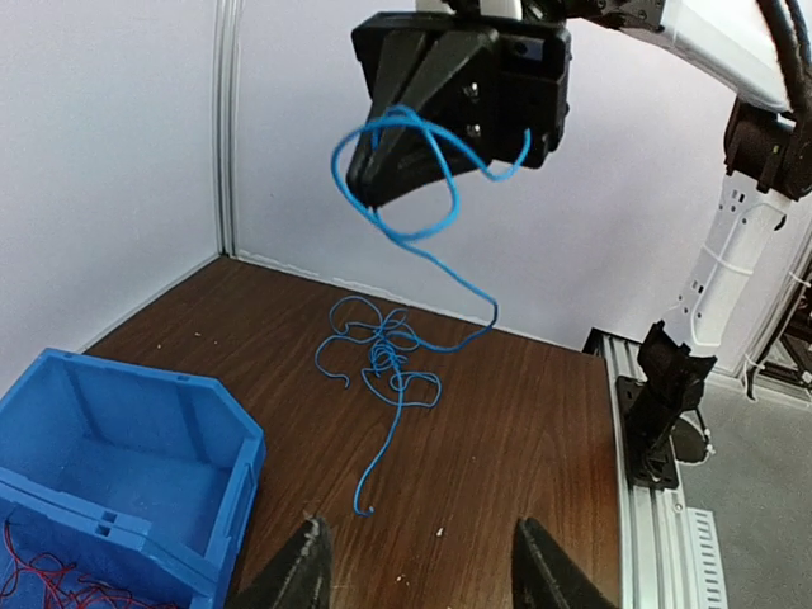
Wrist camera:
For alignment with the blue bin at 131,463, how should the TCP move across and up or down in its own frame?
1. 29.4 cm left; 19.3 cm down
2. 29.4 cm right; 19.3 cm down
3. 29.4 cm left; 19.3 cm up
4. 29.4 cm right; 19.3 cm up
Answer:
1. 29.4 cm left; 19.3 cm down
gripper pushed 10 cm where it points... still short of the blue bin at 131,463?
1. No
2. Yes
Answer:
2. Yes
